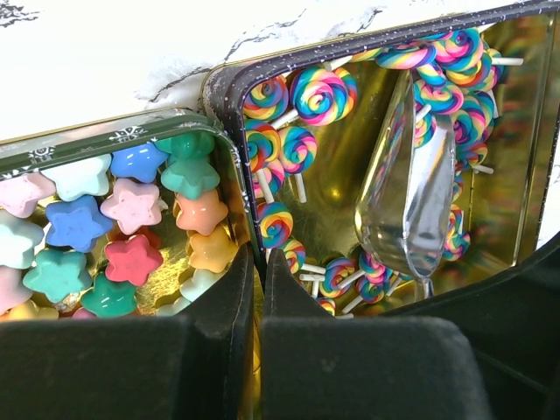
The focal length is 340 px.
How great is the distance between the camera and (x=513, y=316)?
13.1 centimetres

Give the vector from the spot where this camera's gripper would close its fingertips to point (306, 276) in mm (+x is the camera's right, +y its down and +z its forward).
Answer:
(21, 17, 52)

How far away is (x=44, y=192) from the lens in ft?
0.369

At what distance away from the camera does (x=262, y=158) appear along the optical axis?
150mm

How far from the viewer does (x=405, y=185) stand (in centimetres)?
14.9

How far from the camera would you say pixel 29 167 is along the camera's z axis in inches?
3.86

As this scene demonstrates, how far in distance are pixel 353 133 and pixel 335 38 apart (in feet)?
0.155

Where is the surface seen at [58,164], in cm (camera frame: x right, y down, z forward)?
(-6.7, -1.5, 10.1)

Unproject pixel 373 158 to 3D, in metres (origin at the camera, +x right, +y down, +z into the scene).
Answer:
(0.044, -0.027, 0.165)

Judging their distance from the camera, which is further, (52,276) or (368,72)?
(368,72)

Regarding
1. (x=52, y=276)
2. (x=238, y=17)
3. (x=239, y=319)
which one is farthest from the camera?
(x=238, y=17)

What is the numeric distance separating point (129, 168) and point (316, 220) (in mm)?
107

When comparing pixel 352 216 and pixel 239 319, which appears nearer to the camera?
pixel 239 319

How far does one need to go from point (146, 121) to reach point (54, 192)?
0.041 meters

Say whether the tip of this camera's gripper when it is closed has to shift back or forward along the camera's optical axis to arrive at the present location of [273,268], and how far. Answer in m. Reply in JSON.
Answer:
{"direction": "back", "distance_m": 0.032}

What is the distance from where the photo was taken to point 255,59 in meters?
0.155

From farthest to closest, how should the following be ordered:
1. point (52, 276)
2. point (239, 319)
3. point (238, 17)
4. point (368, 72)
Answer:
1. point (368, 72)
2. point (238, 17)
3. point (52, 276)
4. point (239, 319)

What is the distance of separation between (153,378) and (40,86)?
140 mm

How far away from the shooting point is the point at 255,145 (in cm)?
14.5

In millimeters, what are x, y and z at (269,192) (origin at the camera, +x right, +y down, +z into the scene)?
(-6, -10, 161)

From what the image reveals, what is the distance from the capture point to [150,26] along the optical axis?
136mm

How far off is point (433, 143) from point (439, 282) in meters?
0.127

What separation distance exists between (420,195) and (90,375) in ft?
0.498

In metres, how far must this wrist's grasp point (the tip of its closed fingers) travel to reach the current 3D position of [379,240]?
0.055

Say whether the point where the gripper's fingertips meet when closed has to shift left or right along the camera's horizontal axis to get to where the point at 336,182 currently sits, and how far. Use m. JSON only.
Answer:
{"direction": "right", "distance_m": 0.036}

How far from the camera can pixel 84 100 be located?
13.6 centimetres
